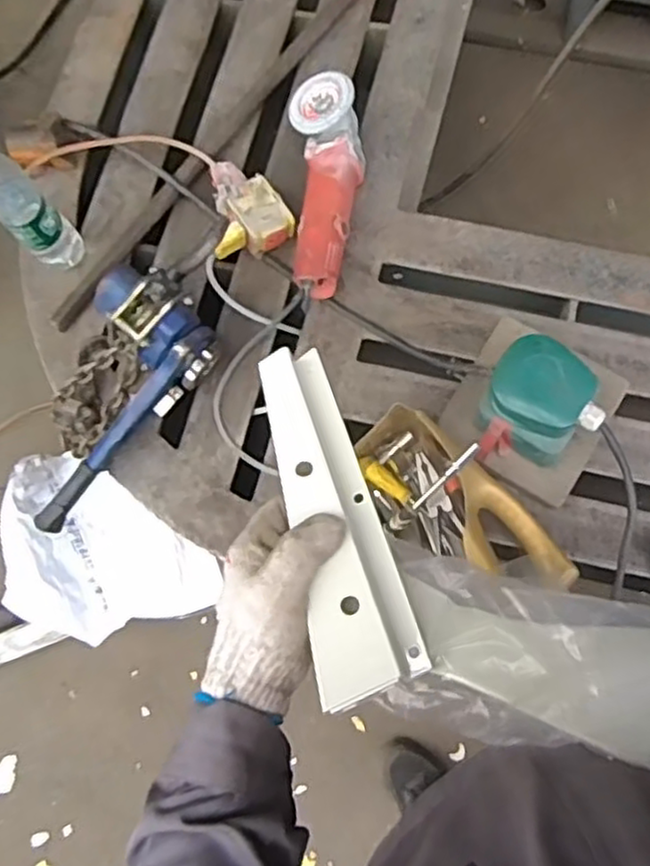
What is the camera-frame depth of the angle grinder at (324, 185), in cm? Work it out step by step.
Opposite edges: (320, 72), (329, 300)
Actual size parallel to the image plane ~ 30.1 cm
Apparent size = sqrt((329 - 320)**2 + (300 - 72)**2) = 228 px
Focal length ~ 710 px
Distance = focal length * actual size / apparent size = 710 * 30.1 / 228 = 93.7 cm
